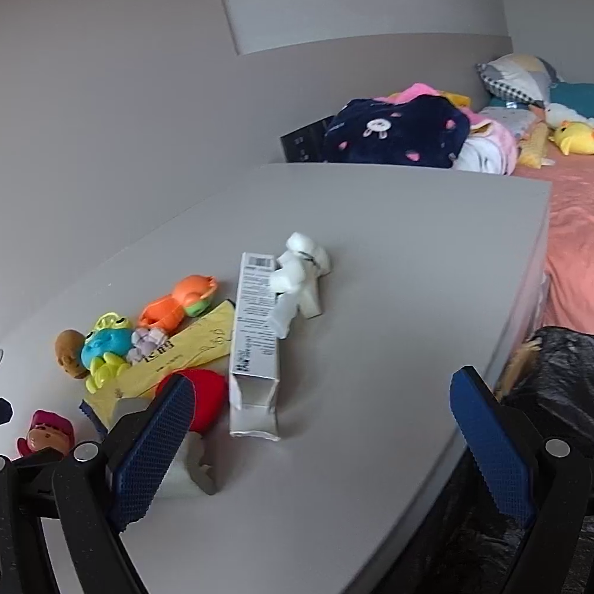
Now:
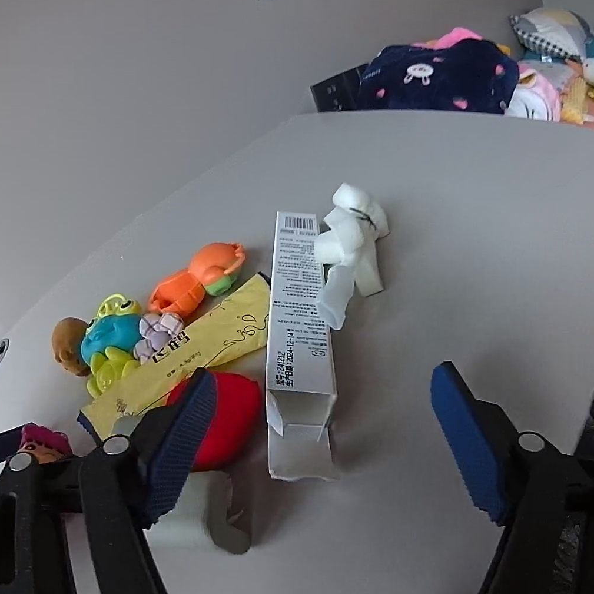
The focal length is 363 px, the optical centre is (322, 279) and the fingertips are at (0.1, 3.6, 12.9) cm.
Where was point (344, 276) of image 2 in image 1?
[289, 301]
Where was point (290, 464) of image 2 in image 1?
[246, 427]
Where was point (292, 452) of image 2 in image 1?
[247, 421]
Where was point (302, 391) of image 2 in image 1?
[254, 376]
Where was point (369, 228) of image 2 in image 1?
[312, 267]
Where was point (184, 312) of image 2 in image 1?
[168, 327]
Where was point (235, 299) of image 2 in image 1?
[209, 318]
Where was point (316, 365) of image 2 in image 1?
[266, 360]
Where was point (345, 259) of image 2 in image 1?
[291, 289]
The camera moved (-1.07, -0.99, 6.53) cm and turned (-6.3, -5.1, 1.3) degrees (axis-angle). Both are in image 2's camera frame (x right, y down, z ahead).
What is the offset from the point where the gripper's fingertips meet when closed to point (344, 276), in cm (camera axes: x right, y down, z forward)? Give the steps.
In image 1: (289, 301)
Lens distortion: small
Without the rotation = (289, 301) rotated by (6.3, 5.1, -1.3) degrees = (321, 261)
Parallax in x = 321 - 344 = -23 px
Pixels from centre = 321 - 322 = -1 px
Depth = (focal length · move right - pixels from centre · move ahead) / parallax = (363 · (-1.07) - (-1) · 6.53) / (-23) = (-388.41 - (-6.53)) / (-23) = -381.88 / (-23) = 16.6 cm
Right of the camera = (x - centre x) · depth / focal length = (344 - 322) · 16.6 / 363 = 1.0 cm
Down from the camera = (y - centre y) · depth / focal length = (276 - 279) · 16.6 / 363 = -0.1 cm
From the fingertips = (right, down, depth) - fingertips = (1.0, -0.1, 16.6) - (0.1, 3.6, 12.9) = (0.9, -3.7, 3.7) cm
If I closed now, would that point be between the fingertips? no
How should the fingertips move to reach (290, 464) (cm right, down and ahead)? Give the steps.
In image 1: (246, 427)
Lens distortion: significant, but it mostly cancels in the depth
Without the rotation = (246, 427) rotated by (6.3, 5.1, -1.3) degrees = (284, 382)
Parallax in y = 382 - 464 = -82 px
Pixels from centre = 382 - 279 = 103 px
Depth = (focal length · move down - pixels from centre · move ahead) / parallax = (363 · (-0.99) - 103 · 6.53) / (-82) = (-359.37 - 672.59) / (-82) = -1031.96 / (-82) = 12.6 cm
Right of the camera ≈ -1.2 cm
Down from the camera ≈ 7.1 cm
From the fingertips = (right, down, depth) - fingertips = (-1.2, 7.1, 12.6) - (0.1, 3.6, 12.9) = (-1.3, 3.5, -0.3) cm
If I closed now, would that point be between the fingertips? no
